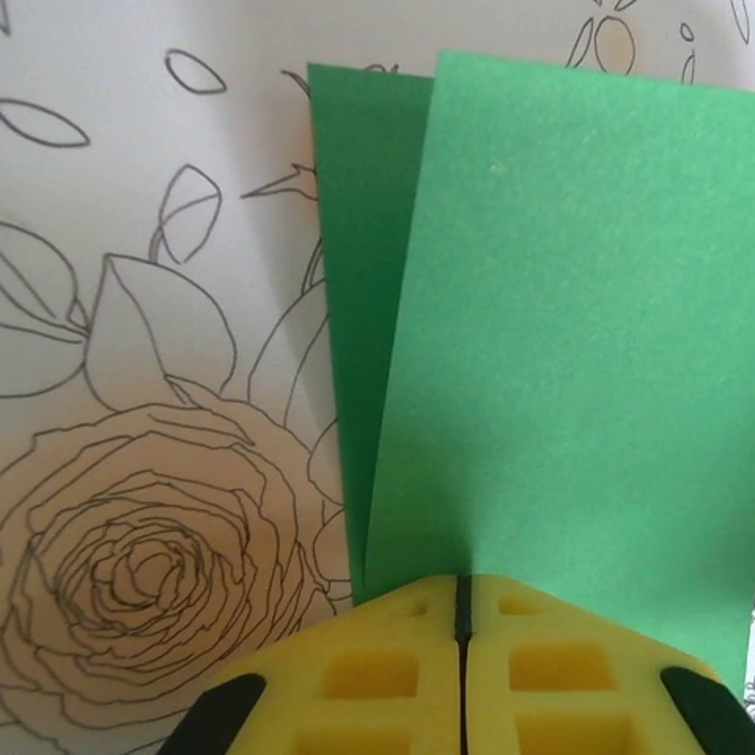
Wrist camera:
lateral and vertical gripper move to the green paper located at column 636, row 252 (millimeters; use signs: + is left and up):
-24, 51
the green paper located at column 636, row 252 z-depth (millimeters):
84
